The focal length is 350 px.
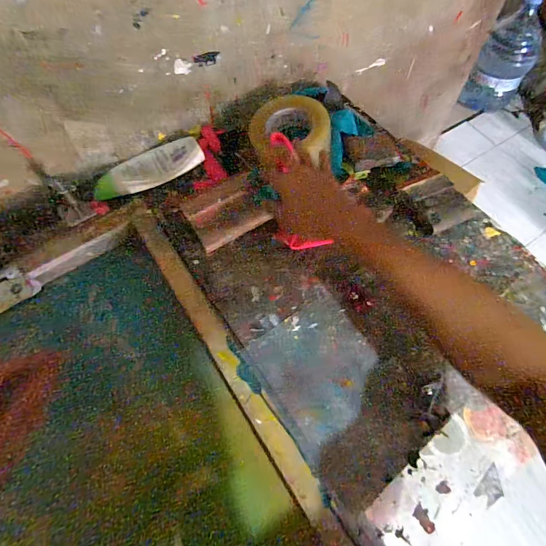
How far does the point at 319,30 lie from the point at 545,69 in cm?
132.2

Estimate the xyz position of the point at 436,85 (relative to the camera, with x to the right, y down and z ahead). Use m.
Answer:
(0.439, -0.504, 0.856)

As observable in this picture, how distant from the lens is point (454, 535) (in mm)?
914

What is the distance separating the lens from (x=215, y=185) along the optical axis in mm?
543

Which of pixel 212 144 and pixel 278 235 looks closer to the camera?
pixel 278 235

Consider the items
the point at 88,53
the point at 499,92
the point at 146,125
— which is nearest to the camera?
the point at 88,53

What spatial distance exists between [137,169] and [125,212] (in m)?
0.09

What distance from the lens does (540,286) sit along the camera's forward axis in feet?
1.60

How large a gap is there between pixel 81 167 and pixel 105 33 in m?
0.20

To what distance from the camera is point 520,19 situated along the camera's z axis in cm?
115.3

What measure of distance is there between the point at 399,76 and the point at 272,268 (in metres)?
0.59

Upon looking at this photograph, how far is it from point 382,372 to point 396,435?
0.07 m

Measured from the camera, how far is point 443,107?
0.96m

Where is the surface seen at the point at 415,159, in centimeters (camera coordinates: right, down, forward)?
(24.9, -20.1, 57.8)

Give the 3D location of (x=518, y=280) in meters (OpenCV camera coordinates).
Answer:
(0.361, 0.007, 0.493)

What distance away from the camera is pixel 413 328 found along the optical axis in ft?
1.52

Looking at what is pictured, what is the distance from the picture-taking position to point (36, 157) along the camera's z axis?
1.668 feet

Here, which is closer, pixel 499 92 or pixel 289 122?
pixel 289 122

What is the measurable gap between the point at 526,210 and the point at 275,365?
4.394 ft

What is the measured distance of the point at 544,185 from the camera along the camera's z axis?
4.159 ft

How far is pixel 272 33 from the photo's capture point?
1.699 ft

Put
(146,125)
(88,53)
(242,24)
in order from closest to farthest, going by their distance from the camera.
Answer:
1. (88,53)
2. (242,24)
3. (146,125)

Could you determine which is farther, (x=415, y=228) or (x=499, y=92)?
(x=499, y=92)
